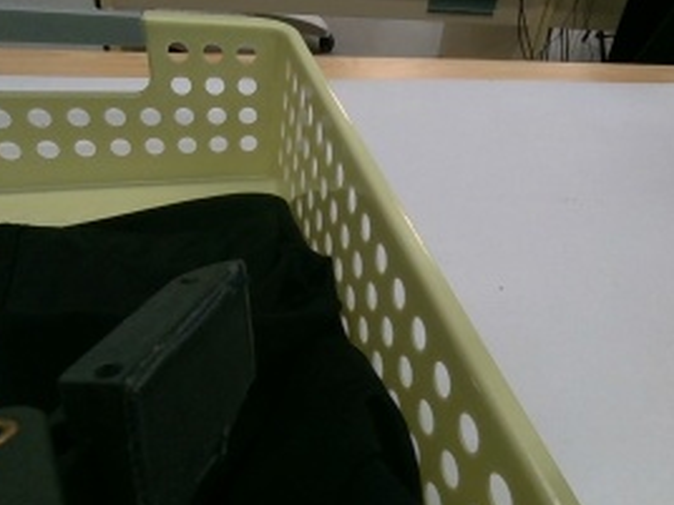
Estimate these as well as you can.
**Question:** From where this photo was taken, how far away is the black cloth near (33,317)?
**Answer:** Approximately 0.182m.

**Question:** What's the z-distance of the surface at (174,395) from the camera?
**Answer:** Approximately 0.073m.

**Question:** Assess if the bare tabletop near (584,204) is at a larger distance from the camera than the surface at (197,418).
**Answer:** Yep.

